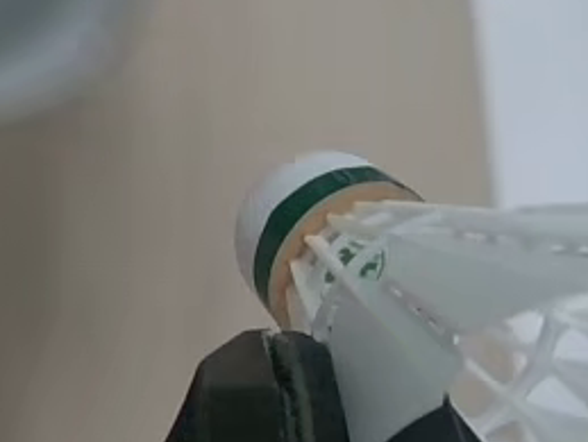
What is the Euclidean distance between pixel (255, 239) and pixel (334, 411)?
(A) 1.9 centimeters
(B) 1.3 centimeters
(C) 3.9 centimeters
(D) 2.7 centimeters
C

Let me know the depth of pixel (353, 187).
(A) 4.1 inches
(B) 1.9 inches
A

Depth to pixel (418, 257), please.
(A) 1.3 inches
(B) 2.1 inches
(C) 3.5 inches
C

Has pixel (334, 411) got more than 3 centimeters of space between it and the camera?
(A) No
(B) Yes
B

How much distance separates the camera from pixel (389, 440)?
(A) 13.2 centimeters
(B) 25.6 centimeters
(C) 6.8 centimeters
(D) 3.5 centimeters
C

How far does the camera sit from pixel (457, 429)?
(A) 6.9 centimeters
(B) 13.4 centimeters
A

